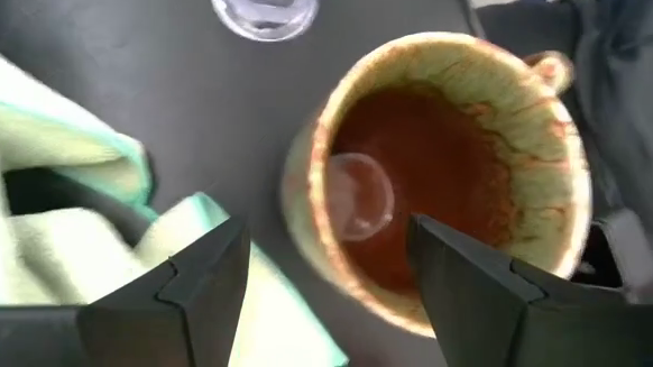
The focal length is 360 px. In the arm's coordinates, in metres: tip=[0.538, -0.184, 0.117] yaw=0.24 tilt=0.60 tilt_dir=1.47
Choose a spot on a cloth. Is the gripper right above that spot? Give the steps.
Cloth: at (16, 260)
Going straight down, the gripper lands at: (330, 232)
Offset right in the picture ≈ -0.106 m
Offset up in the picture ≈ -0.009 m
Picture right, in the arm's axes = (cos(yaw), sin(yaw)) = (cos(0.24), sin(0.24)) = (0.971, 0.238)
Picture up, in the arm's axes = (-sin(yaw), cos(yaw)) = (-0.238, 0.971)
Move = offset right × picture right + offset up × picture up = -0.106 × (0.971, 0.238) + (-0.009) × (-0.238, 0.971) = (-0.101, -0.034) m
Goal = tip + move = (0.538, -0.184) + (-0.101, -0.034) = (0.437, -0.218) m
Distance to move = √((-0.101)² + (-0.034)²) = 0.107 m
Lined up (within 0.02 m)? 0.107 ≥ 0.02, so no
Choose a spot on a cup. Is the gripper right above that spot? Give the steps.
Cup: at (447, 108)
Going straight down, the gripper lands at: (330, 232)
Offset right in the picture ≈ 0.064 m
Offset up in the picture ≈ 0.055 m
Picture right, in the arm's axes = (cos(yaw), sin(yaw)) = (cos(0.24), sin(0.24)) = (0.971, 0.238)
Picture up, in the arm's axes = (-sin(yaw), cos(yaw)) = (-0.238, 0.971)
Move = offset right × picture right + offset up × picture up = 0.064 × (0.971, 0.238) + 0.055 × (-0.238, 0.971) = (0.049, 0.069) m
Goal = tip + move = (0.538, -0.184) + (0.049, 0.069) = (0.587, -0.115) m
Distance to move = √(0.049² + 0.069²) = 0.085 m
Lined up (within 0.02 m)? 0.085 ≥ 0.02, so no
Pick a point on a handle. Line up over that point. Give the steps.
Handle: at (549, 63)
Going straight down, the gripper lands at: (330, 232)
Offset right in the picture ≈ 0.099 m
Offset up in the picture ≈ 0.069 m
Picture right, in the arm's axes = (cos(yaw), sin(yaw)) = (cos(0.24), sin(0.24)) = (0.971, 0.238)
Picture up, in the arm's axes = (-sin(yaw), cos(yaw)) = (-0.238, 0.971)
Move = offset right × picture right + offset up × picture up = 0.099 × (0.971, 0.238) + 0.069 × (-0.238, 0.971) = (0.080, 0.091) m
Goal = tip + move = (0.538, -0.184) + (0.080, 0.091) = (0.618, -0.093) m
Distance to move = √(0.080² + 0.091²) = 0.121 m
Lined up already (within 0.02 m)? 0.121 ≥ 0.02, so no
